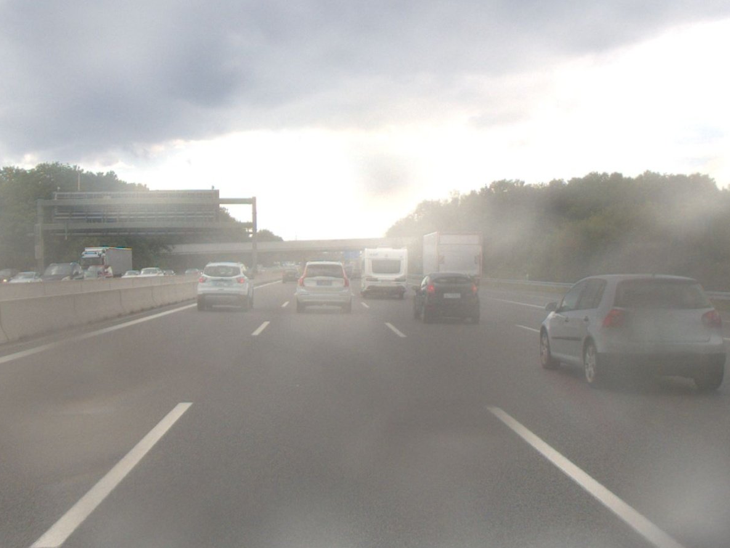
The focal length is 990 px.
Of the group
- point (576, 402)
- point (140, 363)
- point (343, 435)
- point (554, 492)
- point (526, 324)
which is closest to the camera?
point (554, 492)

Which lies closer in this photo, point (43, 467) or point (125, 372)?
point (43, 467)

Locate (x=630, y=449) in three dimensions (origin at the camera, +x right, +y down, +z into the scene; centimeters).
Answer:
(231, 145, 874)

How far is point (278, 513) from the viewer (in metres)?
6.35

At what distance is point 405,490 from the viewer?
691 cm

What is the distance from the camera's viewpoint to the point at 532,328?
27017mm

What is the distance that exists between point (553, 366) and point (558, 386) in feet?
8.89

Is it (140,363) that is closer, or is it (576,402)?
(576,402)

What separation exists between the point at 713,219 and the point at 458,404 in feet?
209

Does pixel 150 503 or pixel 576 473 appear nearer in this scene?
pixel 150 503

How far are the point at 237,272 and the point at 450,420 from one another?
23.9 meters

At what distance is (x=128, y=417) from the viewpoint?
33.1ft

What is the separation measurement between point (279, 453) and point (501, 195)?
47.1 meters

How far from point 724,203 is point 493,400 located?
6283cm

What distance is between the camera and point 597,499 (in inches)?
269

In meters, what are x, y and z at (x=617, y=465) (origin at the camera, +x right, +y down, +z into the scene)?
(1.99, 1.44, 7.92)

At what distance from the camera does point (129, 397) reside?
11927 millimetres

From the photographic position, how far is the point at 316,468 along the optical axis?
7.69 meters

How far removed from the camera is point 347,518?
246 inches

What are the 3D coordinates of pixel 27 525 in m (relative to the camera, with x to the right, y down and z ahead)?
(-2.01, 1.43, 5.89)

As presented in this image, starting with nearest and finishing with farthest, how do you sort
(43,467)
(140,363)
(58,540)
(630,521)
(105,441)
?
(58,540), (630,521), (43,467), (105,441), (140,363)

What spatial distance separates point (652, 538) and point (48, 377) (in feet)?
33.4

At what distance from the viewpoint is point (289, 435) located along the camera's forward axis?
9.19 m
